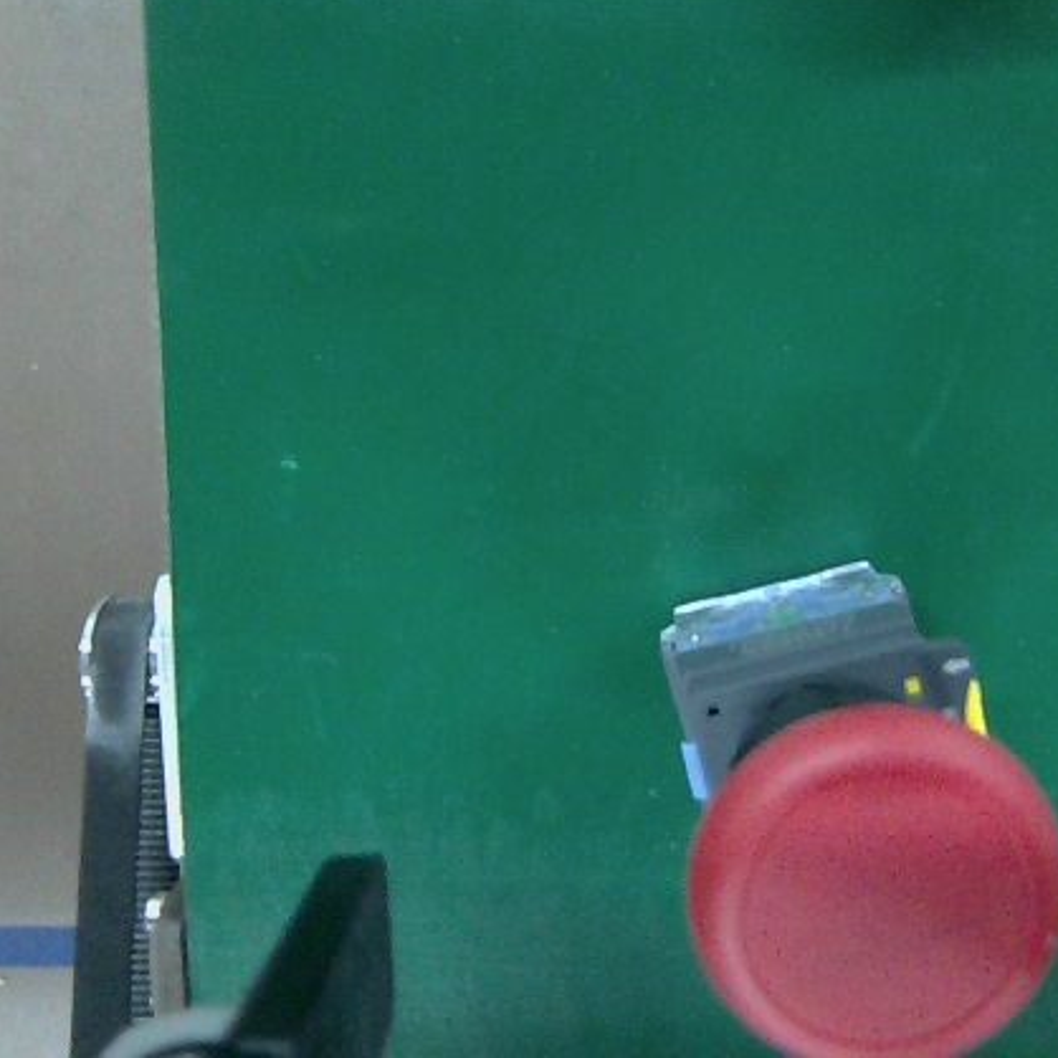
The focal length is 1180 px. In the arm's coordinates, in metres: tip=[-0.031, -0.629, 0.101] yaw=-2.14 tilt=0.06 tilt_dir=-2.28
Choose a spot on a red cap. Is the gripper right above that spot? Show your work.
Red cap: pixel (874, 882)
Going straight down, the gripper lands at: (737, 874)
Gap right in the picture ~ 0.013 m
Gap up in the picture ~ 0.009 m
Picture right, in the arm's axes = (cos(yaw), sin(yaw)) = (cos(-2.14), sin(-2.14)) = (-0.539, -0.842)
Picture up, in the arm's axes = (-sin(yaw), cos(yaw)) = (0.842, -0.539)
Move = gap right * picture right + gap up * picture up = 0.013 * (-0.539, -0.842) + 0.009 * (0.842, -0.539) = (0.001, -0.016) m
Target = tip + move = (-0.031, -0.629) + (0.001, -0.016) = (-0.030, -0.645) m
Length of the move = sqrt(0.001**2 + (-0.016)**2) = 0.016 m
Lined up (within 0.02 m)? 0.016 < 0.02, so yes
